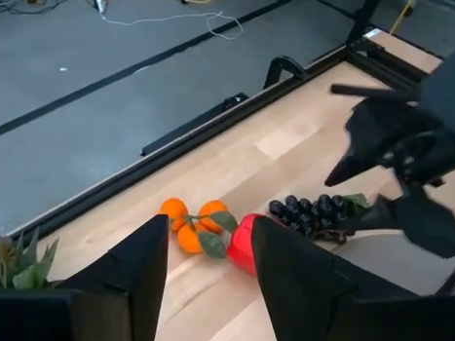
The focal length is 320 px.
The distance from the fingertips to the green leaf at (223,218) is 33 centimetres.
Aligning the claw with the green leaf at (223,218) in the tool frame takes 5 centimetres right and 14 centimetres down.
